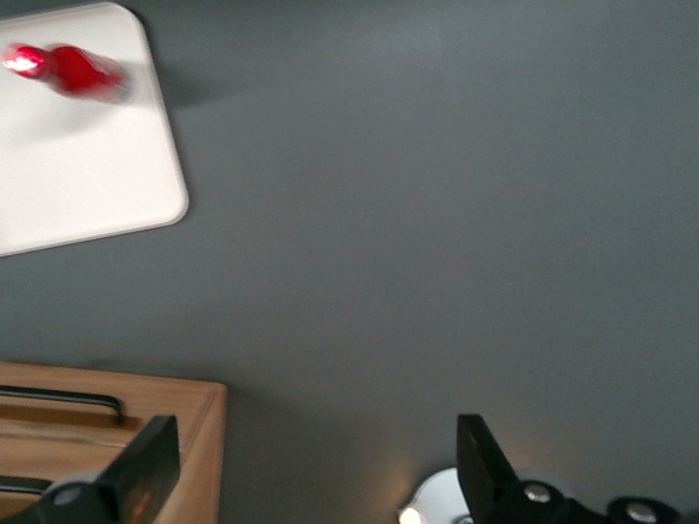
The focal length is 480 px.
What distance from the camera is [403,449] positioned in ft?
2.389

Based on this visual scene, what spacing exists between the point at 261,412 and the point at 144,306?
0.228 m

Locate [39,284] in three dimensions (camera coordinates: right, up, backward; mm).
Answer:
(-418, -30, -627)

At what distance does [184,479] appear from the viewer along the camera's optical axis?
486 mm

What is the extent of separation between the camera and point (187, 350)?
0.667 metres

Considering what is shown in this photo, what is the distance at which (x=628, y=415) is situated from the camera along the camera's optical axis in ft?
2.418

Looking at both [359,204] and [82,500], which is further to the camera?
[359,204]

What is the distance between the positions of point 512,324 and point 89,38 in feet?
2.214

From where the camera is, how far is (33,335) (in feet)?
2.110

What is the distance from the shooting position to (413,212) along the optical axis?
2.105 ft

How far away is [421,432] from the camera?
72.3 centimetres

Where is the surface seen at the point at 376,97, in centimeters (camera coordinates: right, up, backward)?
(3.4, 21.0, -60.2)

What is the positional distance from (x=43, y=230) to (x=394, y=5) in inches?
21.15

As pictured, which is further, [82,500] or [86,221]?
[86,221]

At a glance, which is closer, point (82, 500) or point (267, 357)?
point (82, 500)

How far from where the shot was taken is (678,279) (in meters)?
0.687

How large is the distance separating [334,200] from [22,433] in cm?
44.5

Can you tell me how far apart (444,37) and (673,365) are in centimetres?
59.1

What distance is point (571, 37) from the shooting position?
0.596 m

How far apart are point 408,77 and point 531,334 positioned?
1.319ft

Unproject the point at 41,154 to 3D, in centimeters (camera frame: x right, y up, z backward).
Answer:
(-39.5, 13.9, -59.4)
